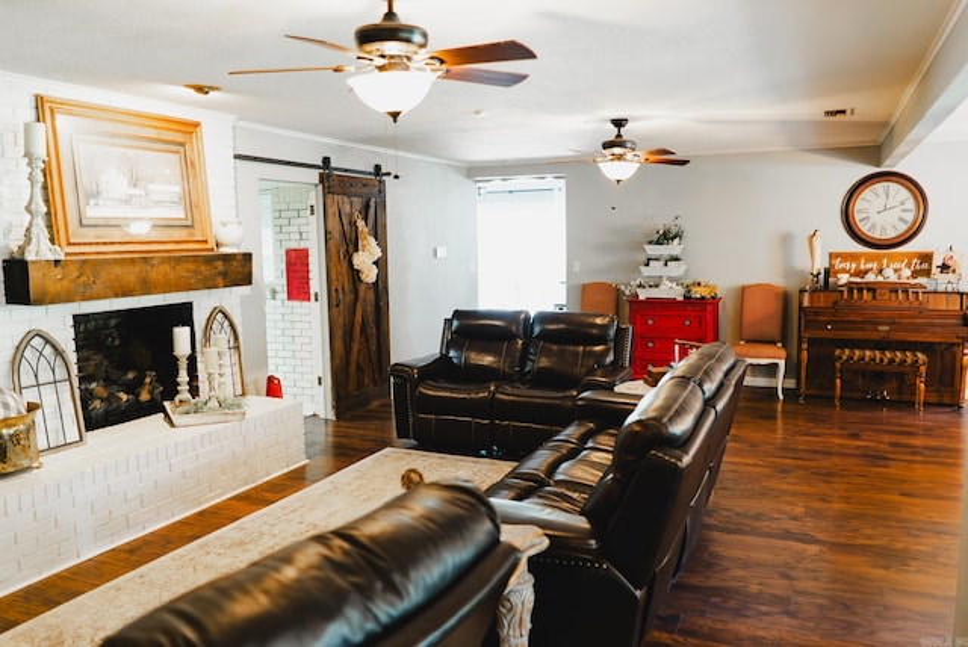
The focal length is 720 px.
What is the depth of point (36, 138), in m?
3.656
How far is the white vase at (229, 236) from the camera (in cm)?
488.7
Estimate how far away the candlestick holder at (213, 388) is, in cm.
463.5
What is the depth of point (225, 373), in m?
4.951
